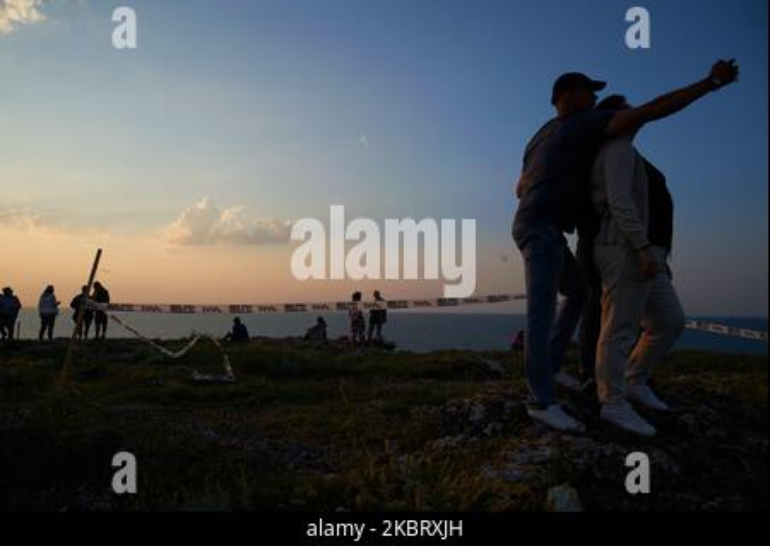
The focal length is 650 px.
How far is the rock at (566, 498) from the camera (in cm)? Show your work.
Edge pixels: (545, 502), (581, 502)
Actual span ~ 19.6 cm
Span in the image = 581 - 545 = 36 px
Distance = focal length * actual span / span in the image = 650 * 19.6 / 36 = 353.9 cm
